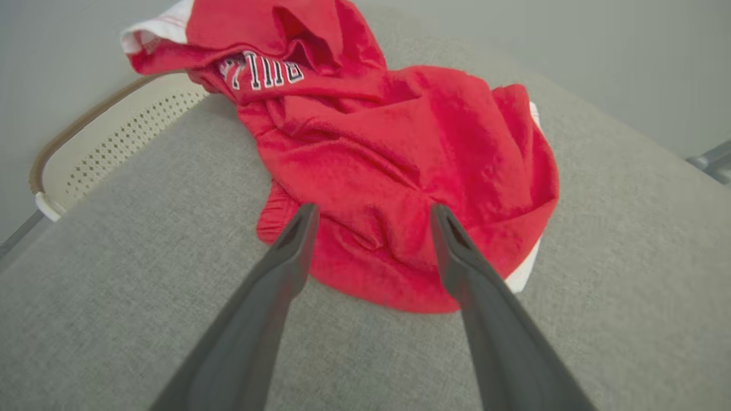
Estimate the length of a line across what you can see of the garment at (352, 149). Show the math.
Real size ≈ 26.4 cm
Opposite edges: (123, 37), (538, 241)
Apparent size = √((538 − 123)² + (241 − 37)²) = 462 px
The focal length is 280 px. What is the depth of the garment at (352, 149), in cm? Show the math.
Depth = focal length × real size / apparent size = 280 × 26.4 / 462 = 16.0 cm
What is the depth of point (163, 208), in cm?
16.7
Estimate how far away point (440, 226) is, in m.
0.091
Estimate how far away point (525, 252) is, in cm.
15.5
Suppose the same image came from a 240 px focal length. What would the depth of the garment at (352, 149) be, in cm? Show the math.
Depth = focal length × real size / apparent size = 240 × 26.4 / 462 = 13.7 cm
